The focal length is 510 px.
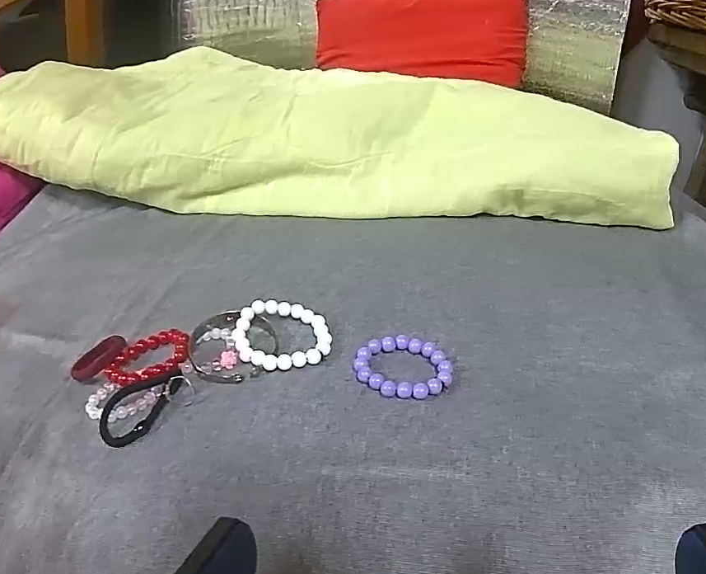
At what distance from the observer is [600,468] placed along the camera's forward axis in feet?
0.785

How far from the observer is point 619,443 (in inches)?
9.95

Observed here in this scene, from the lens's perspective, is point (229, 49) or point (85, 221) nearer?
point (85, 221)

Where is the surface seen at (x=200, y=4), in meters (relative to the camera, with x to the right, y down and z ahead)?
(-0.380, -0.655, 1.009)

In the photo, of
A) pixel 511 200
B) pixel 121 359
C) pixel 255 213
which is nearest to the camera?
pixel 121 359

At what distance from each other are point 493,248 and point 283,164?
0.233 meters

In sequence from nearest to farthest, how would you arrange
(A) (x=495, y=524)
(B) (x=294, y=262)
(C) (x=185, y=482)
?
(A) (x=495, y=524) < (C) (x=185, y=482) < (B) (x=294, y=262)

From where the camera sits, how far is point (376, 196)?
505 mm

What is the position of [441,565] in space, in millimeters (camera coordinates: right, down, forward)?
(37, 125, 202)

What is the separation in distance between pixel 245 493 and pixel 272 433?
1.64 inches

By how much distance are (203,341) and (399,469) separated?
0.177 m

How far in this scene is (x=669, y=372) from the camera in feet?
0.983

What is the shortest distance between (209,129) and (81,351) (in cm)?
27.5

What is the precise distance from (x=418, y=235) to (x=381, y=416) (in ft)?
0.736

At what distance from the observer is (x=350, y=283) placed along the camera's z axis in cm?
40.1

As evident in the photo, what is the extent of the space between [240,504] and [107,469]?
9.2 centimetres

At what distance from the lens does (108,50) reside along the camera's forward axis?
0.935m

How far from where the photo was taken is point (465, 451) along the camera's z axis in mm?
257

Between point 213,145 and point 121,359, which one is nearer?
point 121,359

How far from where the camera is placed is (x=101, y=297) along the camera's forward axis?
1.377 feet

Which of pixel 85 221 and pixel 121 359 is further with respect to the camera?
pixel 85 221

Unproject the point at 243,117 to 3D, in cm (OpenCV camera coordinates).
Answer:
(-12.6, -18.7, 53.1)

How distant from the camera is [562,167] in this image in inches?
18.26
